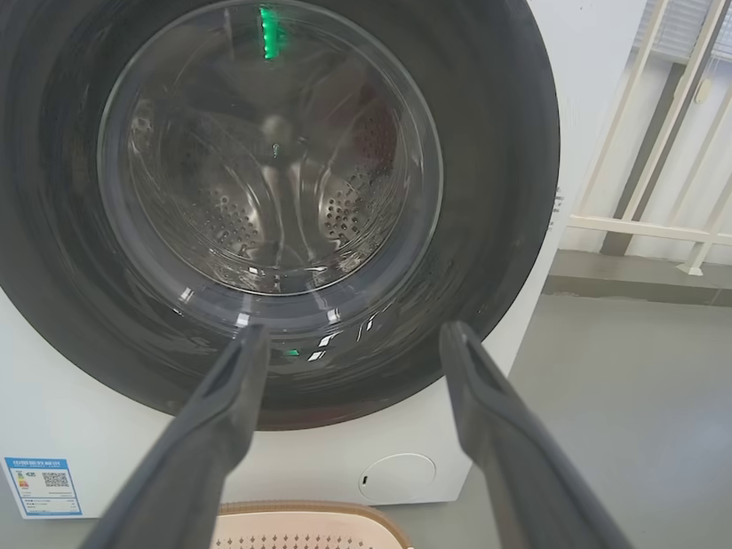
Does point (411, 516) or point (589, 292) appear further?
point (589, 292)

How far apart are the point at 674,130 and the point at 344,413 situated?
133.9cm

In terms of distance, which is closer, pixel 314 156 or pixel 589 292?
pixel 314 156

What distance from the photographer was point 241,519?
0.448m

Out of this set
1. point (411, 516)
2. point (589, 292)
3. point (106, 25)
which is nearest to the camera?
point (106, 25)

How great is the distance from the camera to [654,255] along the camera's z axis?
1.518 metres

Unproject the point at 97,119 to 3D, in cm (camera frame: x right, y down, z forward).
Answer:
(-21.4, -12.4, 33.1)

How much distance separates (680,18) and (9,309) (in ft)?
4.877

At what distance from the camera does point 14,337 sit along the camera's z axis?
396 millimetres

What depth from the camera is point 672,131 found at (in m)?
1.237

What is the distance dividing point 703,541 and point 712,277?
42.88 inches

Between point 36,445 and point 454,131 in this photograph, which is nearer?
point 454,131

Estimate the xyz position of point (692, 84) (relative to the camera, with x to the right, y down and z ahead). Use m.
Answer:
(0.896, -0.521, 1.165)

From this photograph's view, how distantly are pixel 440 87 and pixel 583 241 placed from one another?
1370 mm

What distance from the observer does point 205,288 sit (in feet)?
1.453

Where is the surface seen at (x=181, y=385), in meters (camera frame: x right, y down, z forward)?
(-0.179, 0.108, 0.416)

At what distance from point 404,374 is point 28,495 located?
475 millimetres

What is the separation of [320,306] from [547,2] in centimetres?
34.8

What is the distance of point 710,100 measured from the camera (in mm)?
1196

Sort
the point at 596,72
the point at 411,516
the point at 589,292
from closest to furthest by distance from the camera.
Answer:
the point at 596,72 → the point at 411,516 → the point at 589,292

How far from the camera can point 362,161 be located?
0.407 metres

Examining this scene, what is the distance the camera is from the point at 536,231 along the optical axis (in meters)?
0.385

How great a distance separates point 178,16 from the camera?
29.7cm
